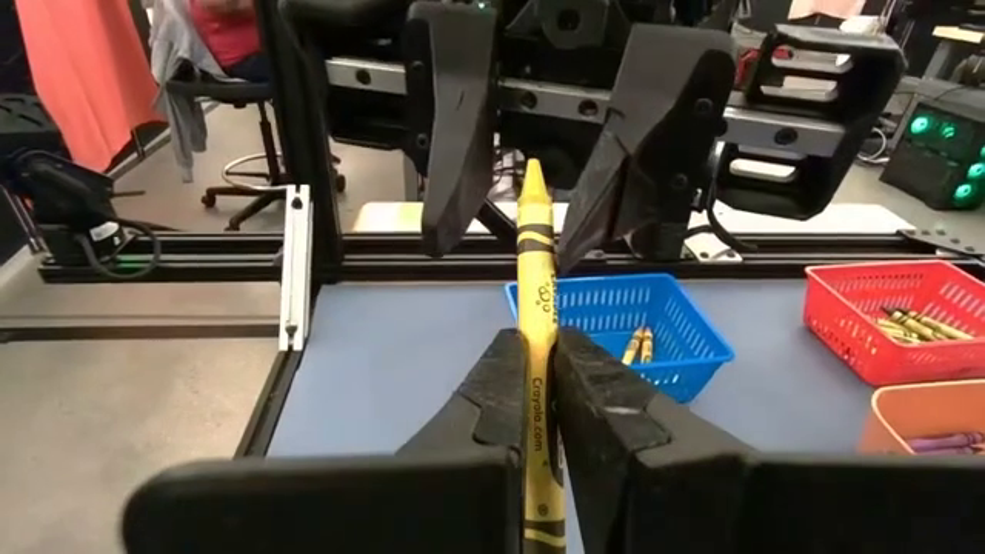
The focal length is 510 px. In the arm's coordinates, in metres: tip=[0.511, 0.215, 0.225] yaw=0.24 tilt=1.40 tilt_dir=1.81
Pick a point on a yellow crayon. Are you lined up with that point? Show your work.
Yellow crayon: pixel (536, 263)
Where the gripper would land if it went straight down: (539, 360)
Error right in the picture ≈ 0.000 m
Error up in the picture ≈ 0.011 m
Picture right, in the arm's axes = (cos(yaw), sin(yaw)) = (cos(0.24), sin(0.24)) = (0.971, 0.238)
Picture up, in the arm's axes = (-sin(yaw), cos(yaw)) = (-0.238, 0.971)
Move = error right × picture right + error up × picture up = 0.000 × (0.971, 0.238) + 0.011 × (-0.238, 0.971) = (-0.003, 0.011) m
New position = tip + move = (0.511, 0.215) + (-0.003, 0.011) = (0.508, 0.226) m
Length of the move = √((-0.003)² + 0.011²) = 0.011 m
Lined up (within 0.02 m)? 0.011 < 0.02, so yes
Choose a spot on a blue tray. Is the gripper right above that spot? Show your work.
Blue tray: pixel (625, 333)
Where the gripper would land if it went straight down: (539, 360)
Error right in the picture ≈ 0.115 m
Error up in the picture ≈ 0.287 m
Picture right, in the arm's axes = (cos(yaw), sin(yaw)) = (cos(0.24), sin(0.24)) = (0.971, 0.238)
Picture up, in the arm's axes = (-sin(yaw), cos(yaw)) = (-0.238, 0.971)
Move = error right × picture right + error up × picture up = 0.115 × (0.971, 0.238) + 0.287 × (-0.238, 0.971) = (0.043, 0.306) m
New position = tip + move = (0.511, 0.215) + (0.043, 0.306) = (0.554, 0.521) m
Length of the move = √(0.043² + 0.306²) = 0.309 m
Lined up (within 0.02 m)? 0.309 ≥ 0.02, so no
